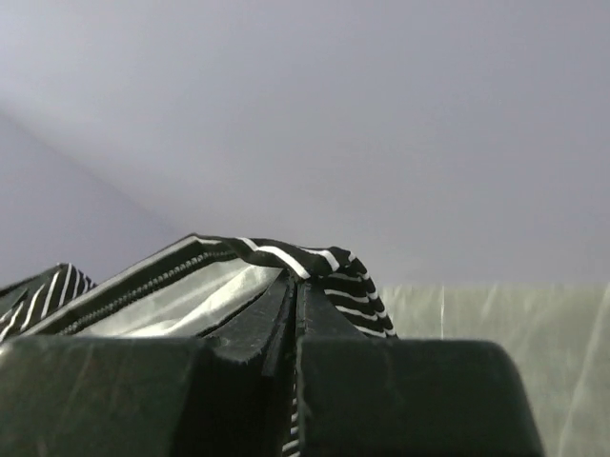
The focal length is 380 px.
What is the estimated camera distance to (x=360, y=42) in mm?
349

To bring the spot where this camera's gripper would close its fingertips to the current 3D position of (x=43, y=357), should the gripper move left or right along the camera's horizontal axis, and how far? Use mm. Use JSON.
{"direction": "left", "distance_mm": 19}

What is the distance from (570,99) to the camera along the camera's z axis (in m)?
0.33

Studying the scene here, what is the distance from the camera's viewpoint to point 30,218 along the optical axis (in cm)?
72.6

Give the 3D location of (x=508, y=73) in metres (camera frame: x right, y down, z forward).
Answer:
(0.173, -0.135, 0.327)

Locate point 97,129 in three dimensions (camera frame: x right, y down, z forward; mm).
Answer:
(-372, -169, 642)

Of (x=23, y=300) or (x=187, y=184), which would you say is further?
(x=187, y=184)

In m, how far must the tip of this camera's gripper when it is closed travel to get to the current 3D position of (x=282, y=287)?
0.03

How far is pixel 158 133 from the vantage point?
23.37 inches

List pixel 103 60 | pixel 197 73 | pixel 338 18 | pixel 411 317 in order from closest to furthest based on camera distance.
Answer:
1. pixel 338 18
2. pixel 197 73
3. pixel 103 60
4. pixel 411 317

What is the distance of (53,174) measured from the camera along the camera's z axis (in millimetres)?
759

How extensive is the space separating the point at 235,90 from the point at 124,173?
0.42m

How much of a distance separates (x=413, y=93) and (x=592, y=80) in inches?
5.84

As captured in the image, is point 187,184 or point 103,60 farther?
point 187,184

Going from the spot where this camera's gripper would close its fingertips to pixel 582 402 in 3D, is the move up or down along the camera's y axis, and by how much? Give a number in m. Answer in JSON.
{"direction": "down", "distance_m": 0.199}

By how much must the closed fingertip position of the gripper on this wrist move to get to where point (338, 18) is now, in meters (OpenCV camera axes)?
(0.029, -0.207, 0.187)

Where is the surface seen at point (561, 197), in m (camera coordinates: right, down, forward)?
(0.285, -0.033, 0.423)

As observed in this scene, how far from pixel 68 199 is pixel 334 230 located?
563 millimetres

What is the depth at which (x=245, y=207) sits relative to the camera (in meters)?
0.70

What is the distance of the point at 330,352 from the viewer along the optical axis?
0.03 metres

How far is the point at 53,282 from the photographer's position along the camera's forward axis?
0.36 m

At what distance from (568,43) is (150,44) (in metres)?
0.42

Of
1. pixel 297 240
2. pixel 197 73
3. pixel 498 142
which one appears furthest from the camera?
pixel 297 240

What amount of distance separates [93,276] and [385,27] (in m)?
0.77

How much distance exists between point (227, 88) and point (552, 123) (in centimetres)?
35.6

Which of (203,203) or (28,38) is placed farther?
(203,203)

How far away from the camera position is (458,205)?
1.623 feet
